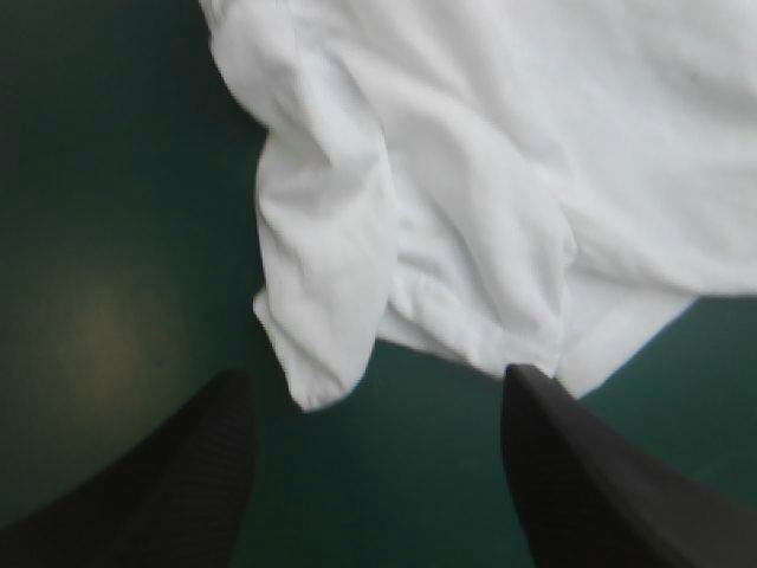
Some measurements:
**Is the T-shirt seen at (473, 176) leftward or rightward of the gripper?
A) right
B) left**
A) right

**how far do I still have to push forward to be even with the T-shirt seen at (473, 176)
A) 26.6 cm
B) 13.6 cm**
B) 13.6 cm

